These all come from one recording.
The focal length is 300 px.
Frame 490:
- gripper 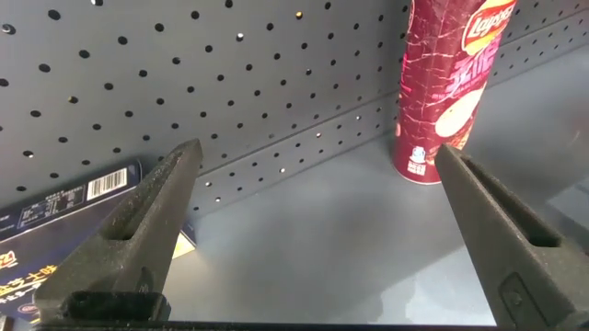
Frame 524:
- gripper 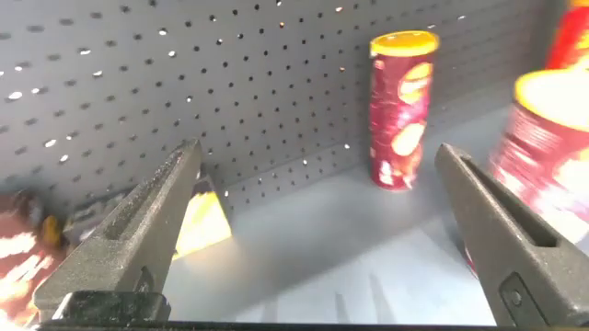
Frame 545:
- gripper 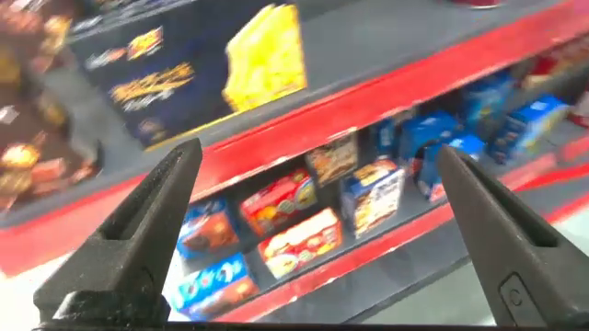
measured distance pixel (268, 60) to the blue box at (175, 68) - 70 millimetres
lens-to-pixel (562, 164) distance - 712 millimetres
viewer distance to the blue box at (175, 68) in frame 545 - 217 millimetres
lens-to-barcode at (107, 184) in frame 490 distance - 231 millimetres
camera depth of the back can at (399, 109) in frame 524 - 368 millimetres
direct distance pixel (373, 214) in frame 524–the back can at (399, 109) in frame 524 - 144 millimetres
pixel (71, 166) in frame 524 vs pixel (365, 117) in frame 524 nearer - pixel (71, 166) in frame 524
